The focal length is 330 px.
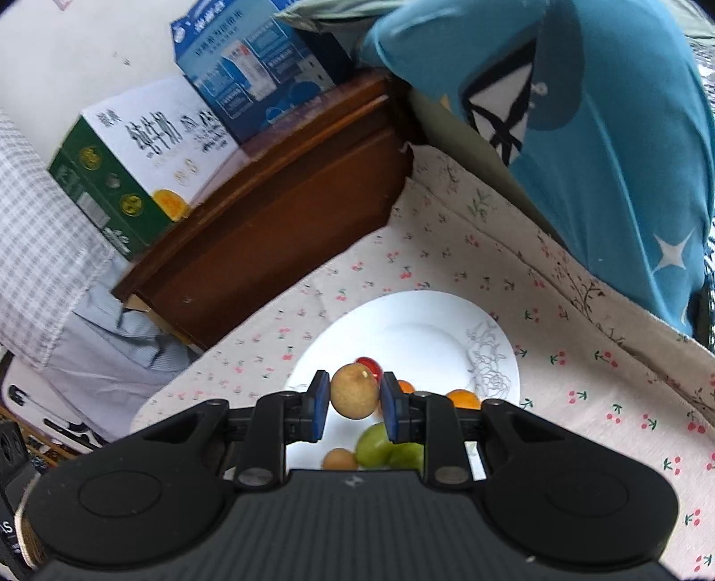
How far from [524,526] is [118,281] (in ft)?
1.729

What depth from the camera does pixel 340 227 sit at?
41.8 cm

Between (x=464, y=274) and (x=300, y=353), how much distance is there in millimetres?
187

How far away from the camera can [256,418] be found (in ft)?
0.265

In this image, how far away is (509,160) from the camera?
160mm

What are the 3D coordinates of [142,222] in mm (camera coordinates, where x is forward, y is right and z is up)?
(354, -269, 99)

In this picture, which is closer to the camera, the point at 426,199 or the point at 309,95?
the point at 426,199

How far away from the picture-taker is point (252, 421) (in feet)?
0.259

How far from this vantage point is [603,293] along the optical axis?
0.462 feet

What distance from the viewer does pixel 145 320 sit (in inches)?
24.54

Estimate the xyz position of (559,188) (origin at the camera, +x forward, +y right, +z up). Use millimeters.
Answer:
(134, 101, 55)

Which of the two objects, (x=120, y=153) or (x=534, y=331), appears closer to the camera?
(x=534, y=331)

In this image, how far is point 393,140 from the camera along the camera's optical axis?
0.351m

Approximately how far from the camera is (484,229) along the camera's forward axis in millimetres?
258

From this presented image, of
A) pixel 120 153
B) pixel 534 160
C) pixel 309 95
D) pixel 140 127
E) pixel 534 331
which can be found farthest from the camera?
pixel 309 95

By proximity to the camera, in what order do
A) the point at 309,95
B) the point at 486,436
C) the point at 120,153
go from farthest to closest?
the point at 309,95
the point at 120,153
the point at 486,436

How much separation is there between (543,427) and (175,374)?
76.8 cm

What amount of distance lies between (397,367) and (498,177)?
16.9 cm

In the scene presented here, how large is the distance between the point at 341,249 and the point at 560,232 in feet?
1.033

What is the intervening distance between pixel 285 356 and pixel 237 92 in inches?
18.60

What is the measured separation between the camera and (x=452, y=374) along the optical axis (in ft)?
0.778

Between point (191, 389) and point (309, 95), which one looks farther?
point (309, 95)

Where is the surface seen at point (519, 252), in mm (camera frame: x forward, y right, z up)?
(226, 124, 36)
